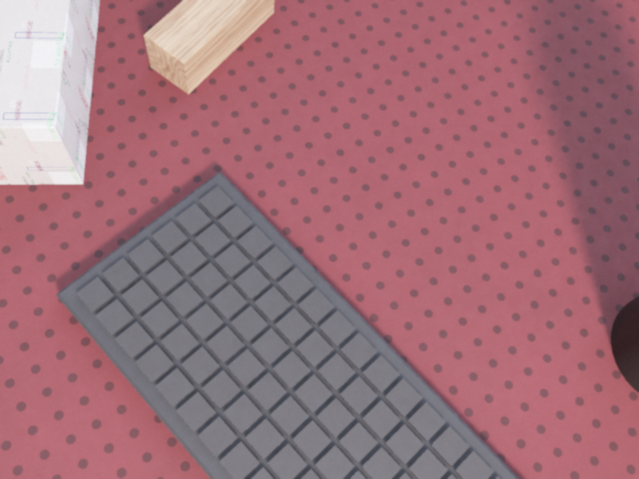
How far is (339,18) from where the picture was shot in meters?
0.55

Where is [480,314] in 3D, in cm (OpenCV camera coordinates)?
(10.5, 4.9, 45.9)

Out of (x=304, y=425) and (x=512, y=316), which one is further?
(x=512, y=316)

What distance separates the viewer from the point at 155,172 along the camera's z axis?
1.576 ft

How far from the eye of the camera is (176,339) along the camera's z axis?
0.42 metres

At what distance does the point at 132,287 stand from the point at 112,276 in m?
0.01

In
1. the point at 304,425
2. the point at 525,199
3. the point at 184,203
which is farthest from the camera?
the point at 525,199

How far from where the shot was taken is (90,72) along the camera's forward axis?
49.9cm

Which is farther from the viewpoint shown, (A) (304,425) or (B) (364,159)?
(B) (364,159)

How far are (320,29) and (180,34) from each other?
0.11m

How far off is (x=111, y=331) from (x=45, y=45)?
0.18 metres

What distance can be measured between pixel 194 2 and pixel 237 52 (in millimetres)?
49

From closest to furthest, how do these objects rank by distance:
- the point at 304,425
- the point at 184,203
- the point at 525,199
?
1. the point at 304,425
2. the point at 184,203
3. the point at 525,199

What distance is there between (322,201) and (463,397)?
0.519ft

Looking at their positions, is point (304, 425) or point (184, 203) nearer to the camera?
point (304, 425)

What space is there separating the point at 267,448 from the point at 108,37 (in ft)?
1.05

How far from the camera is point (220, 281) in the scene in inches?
17.16

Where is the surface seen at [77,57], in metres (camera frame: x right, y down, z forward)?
(-0.159, -0.119, 0.460)

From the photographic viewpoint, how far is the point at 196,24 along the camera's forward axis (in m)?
0.49

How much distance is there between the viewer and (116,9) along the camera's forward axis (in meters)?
0.53

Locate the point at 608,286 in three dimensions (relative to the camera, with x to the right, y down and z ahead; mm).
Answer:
(195, 31, 475)

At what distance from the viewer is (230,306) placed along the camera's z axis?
43.0 cm

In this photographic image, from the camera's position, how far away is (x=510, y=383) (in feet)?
1.45
